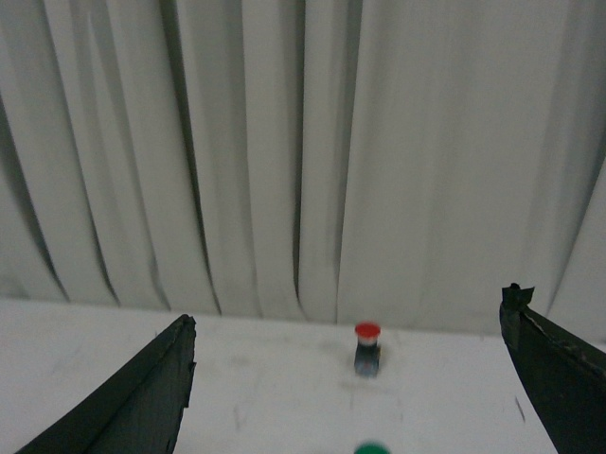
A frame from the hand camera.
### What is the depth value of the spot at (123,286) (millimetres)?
745 millimetres.

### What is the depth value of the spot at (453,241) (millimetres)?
585 millimetres.

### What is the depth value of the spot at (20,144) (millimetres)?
649 millimetres.

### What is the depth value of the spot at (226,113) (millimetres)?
578 millimetres.

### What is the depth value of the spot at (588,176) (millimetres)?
524 millimetres.

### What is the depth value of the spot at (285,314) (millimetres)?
702 millimetres.

